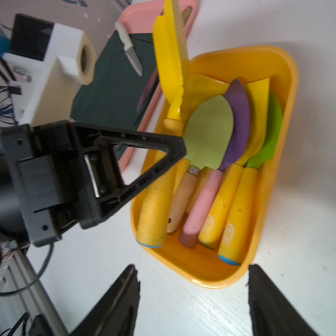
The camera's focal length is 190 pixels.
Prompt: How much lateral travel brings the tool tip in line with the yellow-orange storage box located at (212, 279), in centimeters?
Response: 2.0 cm to the right

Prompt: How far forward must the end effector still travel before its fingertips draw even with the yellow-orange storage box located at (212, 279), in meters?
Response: 0.051 m

